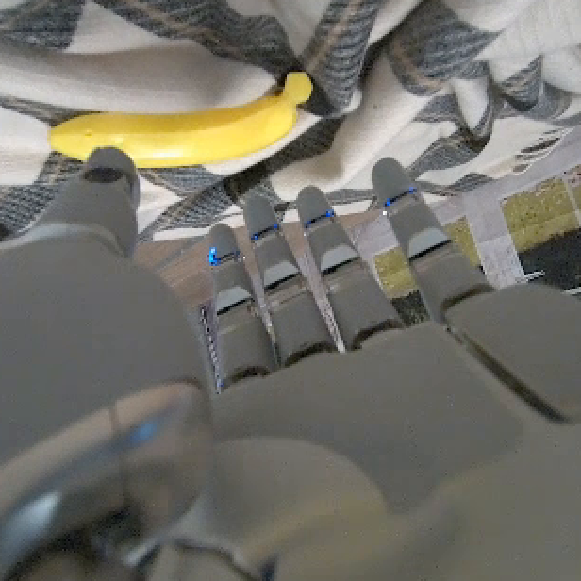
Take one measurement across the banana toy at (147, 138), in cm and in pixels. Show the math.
Physical span: about 15.5 cm
Edge pixels: (68, 155), (295, 109)
Apparent span = sqrt((295 - 68)^2 + (155 - 109)^2) = 232 px
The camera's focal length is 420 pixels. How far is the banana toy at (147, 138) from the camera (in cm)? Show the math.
Depth = focal length * physical span / apparent span = 420 * 15.5 / 232 = 28.1 cm
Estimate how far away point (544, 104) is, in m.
0.295
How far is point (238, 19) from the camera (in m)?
0.223
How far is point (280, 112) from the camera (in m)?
0.260
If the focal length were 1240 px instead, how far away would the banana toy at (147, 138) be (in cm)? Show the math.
Depth = focal length * physical span / apparent span = 1240 * 15.5 / 232 = 82.8 cm
